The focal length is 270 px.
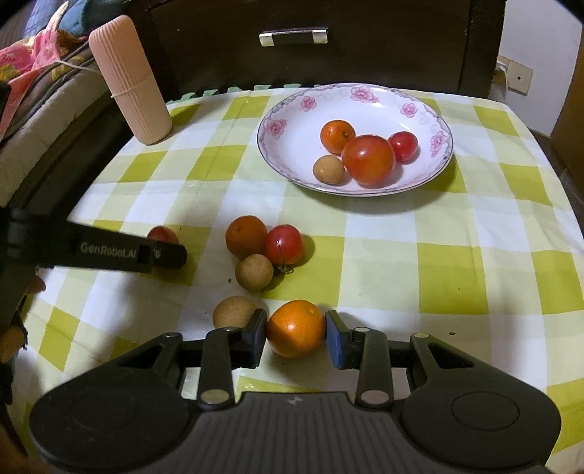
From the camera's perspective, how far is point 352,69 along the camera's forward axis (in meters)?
0.30

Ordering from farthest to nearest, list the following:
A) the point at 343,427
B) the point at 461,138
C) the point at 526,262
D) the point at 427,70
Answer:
the point at 427,70 → the point at 461,138 → the point at 526,262 → the point at 343,427

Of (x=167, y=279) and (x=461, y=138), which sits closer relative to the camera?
(x=167, y=279)

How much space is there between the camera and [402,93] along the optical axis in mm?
243

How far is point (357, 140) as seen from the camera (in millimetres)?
196

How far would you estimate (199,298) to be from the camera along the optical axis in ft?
0.62

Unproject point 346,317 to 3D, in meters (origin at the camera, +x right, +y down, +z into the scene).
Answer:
(0.034, 0.041, 0.171)

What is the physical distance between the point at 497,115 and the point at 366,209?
25.8 centimetres

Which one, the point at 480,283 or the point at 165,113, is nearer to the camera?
the point at 480,283

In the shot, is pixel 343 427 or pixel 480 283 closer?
pixel 343 427

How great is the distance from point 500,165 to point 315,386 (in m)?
0.27

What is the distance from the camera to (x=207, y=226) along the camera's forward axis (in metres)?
0.23

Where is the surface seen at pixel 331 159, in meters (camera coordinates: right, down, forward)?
(0.029, -0.074, 0.204)

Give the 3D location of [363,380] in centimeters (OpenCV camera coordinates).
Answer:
(1.8, 3.4, 6.5)

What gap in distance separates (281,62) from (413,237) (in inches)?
11.85

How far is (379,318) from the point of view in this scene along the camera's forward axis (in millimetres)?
167

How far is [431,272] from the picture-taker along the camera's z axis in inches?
6.94

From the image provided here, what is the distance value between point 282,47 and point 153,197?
0.853 feet

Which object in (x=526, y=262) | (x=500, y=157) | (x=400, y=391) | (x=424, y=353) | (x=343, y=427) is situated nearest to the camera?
(x=343, y=427)

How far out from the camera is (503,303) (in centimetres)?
15.2

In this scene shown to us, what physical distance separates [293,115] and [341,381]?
0.830 ft

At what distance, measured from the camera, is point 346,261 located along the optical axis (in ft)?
0.63

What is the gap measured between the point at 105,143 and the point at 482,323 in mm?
506
